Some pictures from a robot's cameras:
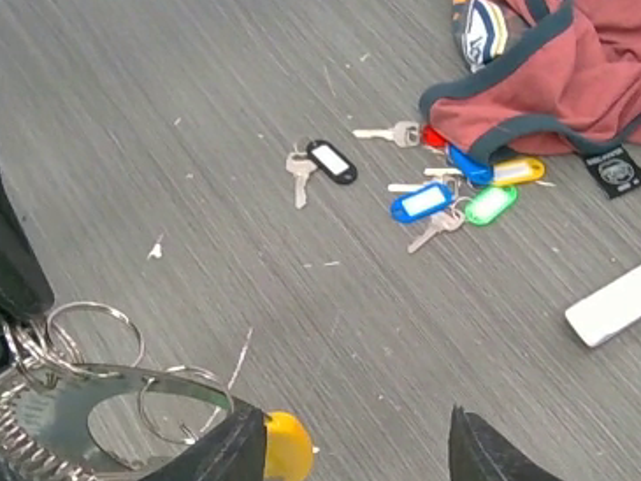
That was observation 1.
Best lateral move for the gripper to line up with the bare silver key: right.
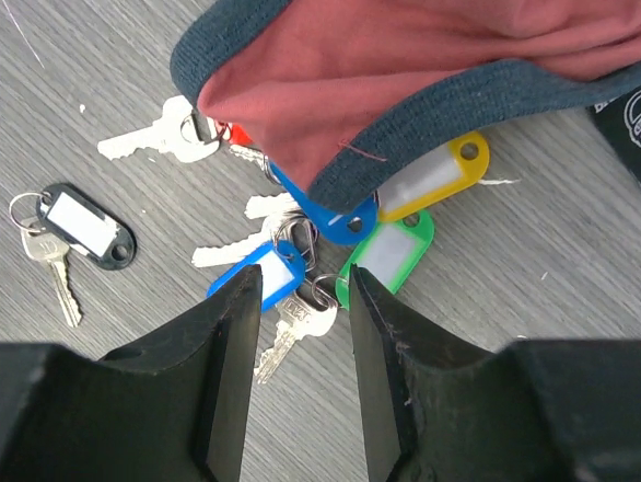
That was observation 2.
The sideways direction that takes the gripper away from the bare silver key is right.
